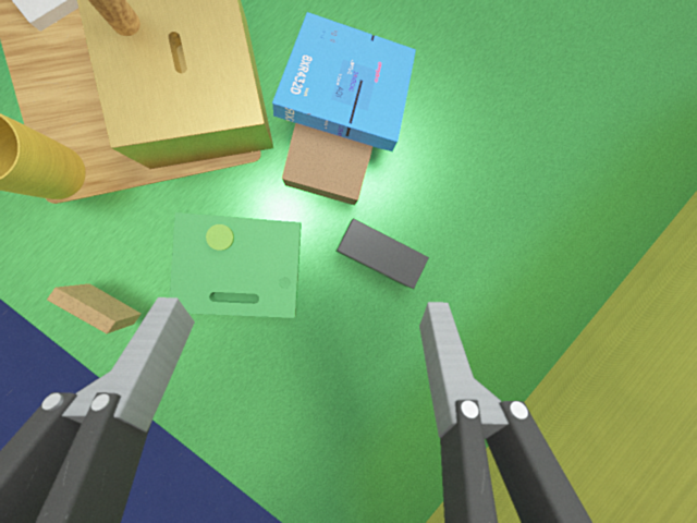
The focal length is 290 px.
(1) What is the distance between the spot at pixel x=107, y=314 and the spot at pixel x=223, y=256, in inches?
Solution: 5.4
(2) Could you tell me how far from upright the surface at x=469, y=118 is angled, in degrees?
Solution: 90
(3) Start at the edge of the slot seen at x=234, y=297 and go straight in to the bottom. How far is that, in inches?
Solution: 0.7
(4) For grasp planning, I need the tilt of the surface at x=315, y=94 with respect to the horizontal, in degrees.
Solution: 17
